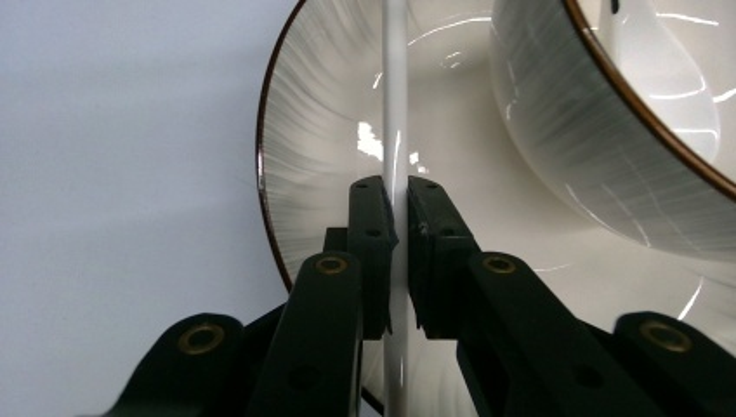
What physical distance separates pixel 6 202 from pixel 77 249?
0.088 ft

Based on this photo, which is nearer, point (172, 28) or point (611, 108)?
point (611, 108)

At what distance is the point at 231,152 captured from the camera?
0.128 metres

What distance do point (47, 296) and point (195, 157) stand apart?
0.059 metres

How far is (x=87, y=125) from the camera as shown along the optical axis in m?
0.125

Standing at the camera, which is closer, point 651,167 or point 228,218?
point 651,167

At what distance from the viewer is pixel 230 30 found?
0.139m

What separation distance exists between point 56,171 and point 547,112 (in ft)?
0.475

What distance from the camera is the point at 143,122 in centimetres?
12.7

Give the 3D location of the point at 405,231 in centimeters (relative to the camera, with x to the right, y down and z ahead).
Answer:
(1.0, 0.6, 9.8)

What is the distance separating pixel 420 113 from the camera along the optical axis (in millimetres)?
132

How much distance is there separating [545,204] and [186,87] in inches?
5.17

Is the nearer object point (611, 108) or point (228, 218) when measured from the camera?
point (611, 108)

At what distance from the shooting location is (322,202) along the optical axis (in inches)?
4.47

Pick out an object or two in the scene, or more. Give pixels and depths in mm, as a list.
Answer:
- bowl (627, 146): 68 mm
- thin white chopstick (394, 105): 102 mm
- saucer (320, 131): 118 mm

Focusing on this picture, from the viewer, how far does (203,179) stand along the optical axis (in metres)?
0.125

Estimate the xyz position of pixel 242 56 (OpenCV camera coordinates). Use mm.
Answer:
(-46, -56, 137)

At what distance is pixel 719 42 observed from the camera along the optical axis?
11.2cm
